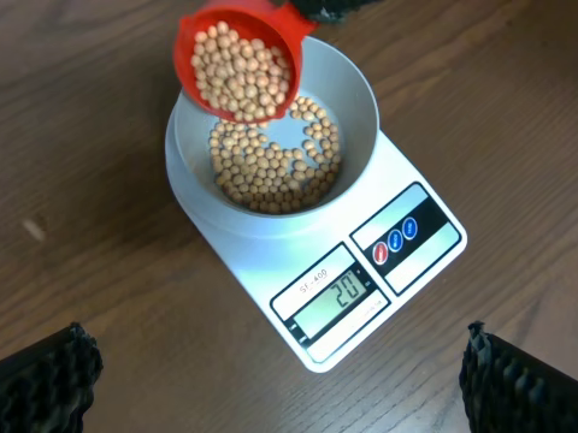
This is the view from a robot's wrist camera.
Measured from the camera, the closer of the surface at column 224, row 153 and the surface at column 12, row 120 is the surface at column 224, row 153.
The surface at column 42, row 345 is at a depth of 7.8cm.
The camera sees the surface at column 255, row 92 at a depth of 19.7cm.
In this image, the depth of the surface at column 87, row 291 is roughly 27.9cm.
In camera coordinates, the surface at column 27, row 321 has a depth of 27.2cm.
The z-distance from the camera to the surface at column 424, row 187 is 29.1cm.
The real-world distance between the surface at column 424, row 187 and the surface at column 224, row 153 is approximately 14.8cm.
